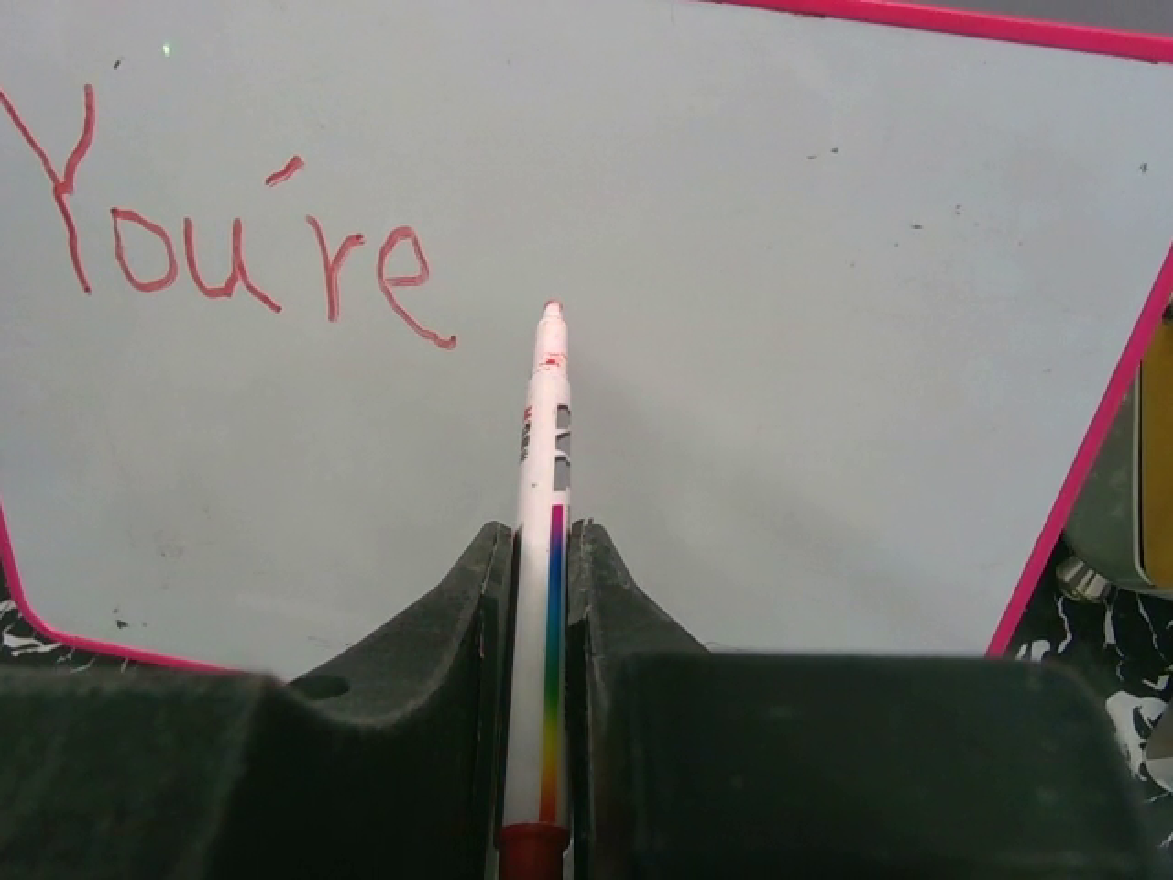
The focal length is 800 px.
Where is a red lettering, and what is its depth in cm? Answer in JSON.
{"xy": [116, 211], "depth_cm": 25.8}
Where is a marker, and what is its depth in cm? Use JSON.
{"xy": [536, 807], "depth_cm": 10.4}
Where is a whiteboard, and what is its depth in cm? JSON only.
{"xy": [849, 215], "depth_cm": 24.3}
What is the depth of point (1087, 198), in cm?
23.6
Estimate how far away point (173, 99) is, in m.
0.241
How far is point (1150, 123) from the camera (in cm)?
22.6
